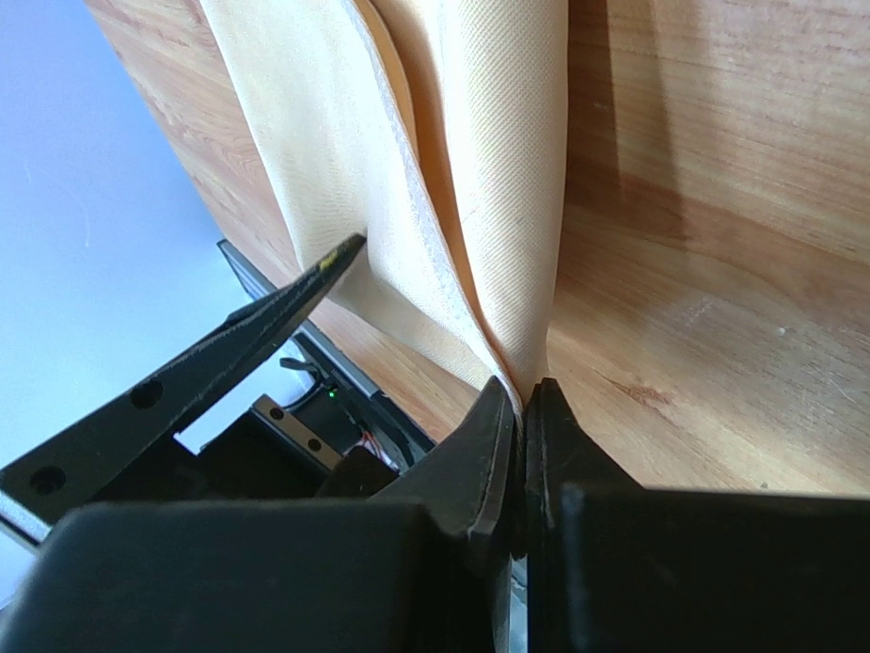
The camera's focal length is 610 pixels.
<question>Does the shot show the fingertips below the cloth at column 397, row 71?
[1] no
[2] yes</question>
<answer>2</answer>
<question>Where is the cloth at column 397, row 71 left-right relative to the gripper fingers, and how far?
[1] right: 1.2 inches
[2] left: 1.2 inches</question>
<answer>2</answer>
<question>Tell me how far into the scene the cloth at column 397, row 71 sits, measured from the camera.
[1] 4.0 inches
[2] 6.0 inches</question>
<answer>2</answer>
